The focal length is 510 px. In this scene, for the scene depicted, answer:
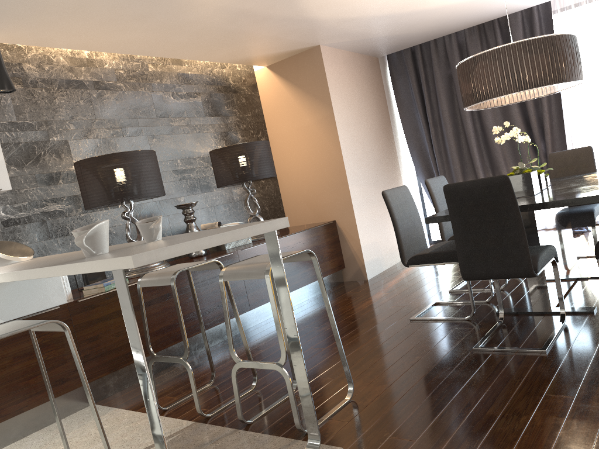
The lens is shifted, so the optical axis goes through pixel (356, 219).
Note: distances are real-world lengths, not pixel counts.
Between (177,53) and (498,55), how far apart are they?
114 inches

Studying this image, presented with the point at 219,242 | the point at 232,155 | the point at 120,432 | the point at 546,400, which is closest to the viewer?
the point at 219,242

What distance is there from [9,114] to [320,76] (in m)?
2.78

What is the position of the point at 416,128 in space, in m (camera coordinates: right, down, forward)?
(0.79, -1.18, 6.71)

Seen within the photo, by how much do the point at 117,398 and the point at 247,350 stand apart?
1041 millimetres

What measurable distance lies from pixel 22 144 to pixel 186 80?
66.8 inches

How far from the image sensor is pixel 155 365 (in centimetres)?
371

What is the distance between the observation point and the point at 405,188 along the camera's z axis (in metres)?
3.95

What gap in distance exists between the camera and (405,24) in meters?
5.19

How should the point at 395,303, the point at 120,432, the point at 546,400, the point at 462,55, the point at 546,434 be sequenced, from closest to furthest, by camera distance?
the point at 546,434 → the point at 546,400 → the point at 120,432 → the point at 395,303 → the point at 462,55

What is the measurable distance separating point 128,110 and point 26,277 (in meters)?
2.80

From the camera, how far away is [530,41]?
10.3ft

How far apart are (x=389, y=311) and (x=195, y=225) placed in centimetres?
187

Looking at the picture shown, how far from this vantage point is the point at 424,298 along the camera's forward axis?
4.28m

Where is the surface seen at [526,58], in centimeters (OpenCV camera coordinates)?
(104, -99, 315)

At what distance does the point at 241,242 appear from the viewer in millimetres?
4776

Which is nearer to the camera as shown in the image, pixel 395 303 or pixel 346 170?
pixel 395 303

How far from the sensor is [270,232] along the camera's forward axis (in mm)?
2120

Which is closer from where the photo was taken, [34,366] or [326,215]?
[34,366]

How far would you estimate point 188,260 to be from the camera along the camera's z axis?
14.5ft

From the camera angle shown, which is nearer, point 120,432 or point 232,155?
point 120,432

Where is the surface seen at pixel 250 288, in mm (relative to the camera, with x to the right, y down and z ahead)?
(-923, 602, 4475)

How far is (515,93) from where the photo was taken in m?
3.20
